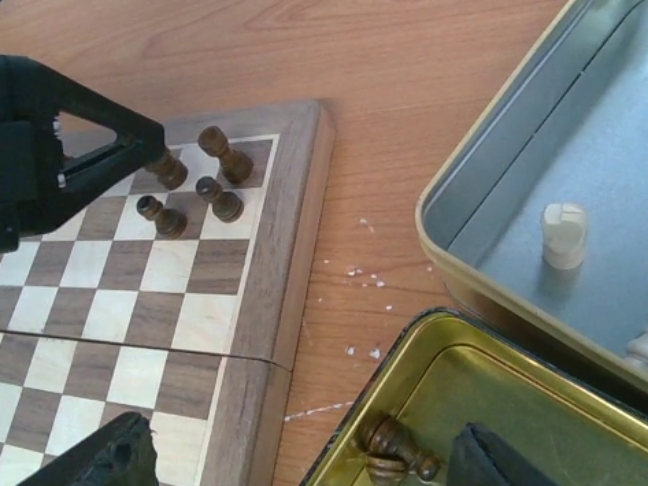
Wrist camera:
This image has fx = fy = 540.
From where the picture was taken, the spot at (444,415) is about two hundred nineteen millimetres away.
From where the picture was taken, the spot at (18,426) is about two hundred seventy-three millimetres away.
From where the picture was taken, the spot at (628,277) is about two hundred eighteen millimetres away.
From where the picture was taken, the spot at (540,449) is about two hundred one millimetres away.
